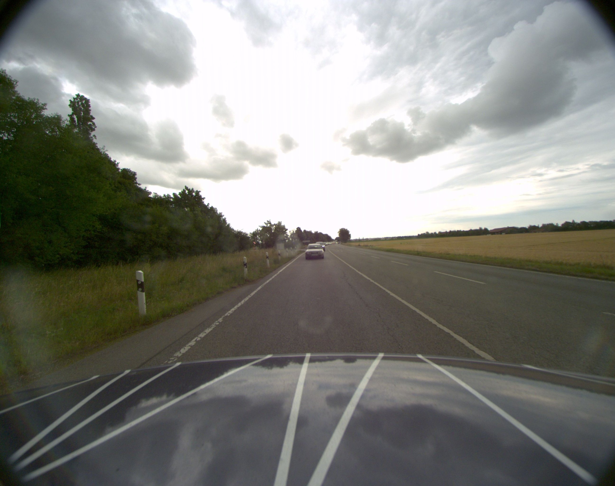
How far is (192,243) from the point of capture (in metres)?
21.8

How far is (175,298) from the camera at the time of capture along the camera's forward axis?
7.43 m

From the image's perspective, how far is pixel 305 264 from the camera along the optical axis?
1673 cm

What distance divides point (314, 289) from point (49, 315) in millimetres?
6749

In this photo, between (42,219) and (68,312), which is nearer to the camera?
(68,312)

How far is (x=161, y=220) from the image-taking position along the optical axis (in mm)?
18364

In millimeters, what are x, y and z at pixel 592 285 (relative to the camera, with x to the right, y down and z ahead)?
(9263, 1320, 7055)

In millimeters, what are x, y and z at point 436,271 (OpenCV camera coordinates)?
(6612, 1326, 11127)

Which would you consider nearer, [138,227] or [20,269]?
[20,269]

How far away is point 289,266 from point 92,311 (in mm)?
10817

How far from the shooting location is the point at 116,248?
53.8 feet

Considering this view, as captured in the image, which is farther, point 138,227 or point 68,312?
point 138,227

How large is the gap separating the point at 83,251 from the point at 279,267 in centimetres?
1266

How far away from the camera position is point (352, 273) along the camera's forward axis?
11346 millimetres

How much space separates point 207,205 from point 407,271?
1553 inches

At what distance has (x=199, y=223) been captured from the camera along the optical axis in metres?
26.0

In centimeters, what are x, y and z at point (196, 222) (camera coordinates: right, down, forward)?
(-1310, -268, 2530)

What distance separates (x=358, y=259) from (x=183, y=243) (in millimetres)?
16278

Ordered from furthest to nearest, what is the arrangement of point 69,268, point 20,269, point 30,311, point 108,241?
1. point 108,241
2. point 69,268
3. point 20,269
4. point 30,311

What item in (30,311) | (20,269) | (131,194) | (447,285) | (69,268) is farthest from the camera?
(131,194)

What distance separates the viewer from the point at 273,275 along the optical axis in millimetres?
11504

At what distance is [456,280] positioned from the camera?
8573 mm

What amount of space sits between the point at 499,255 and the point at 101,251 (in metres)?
29.5
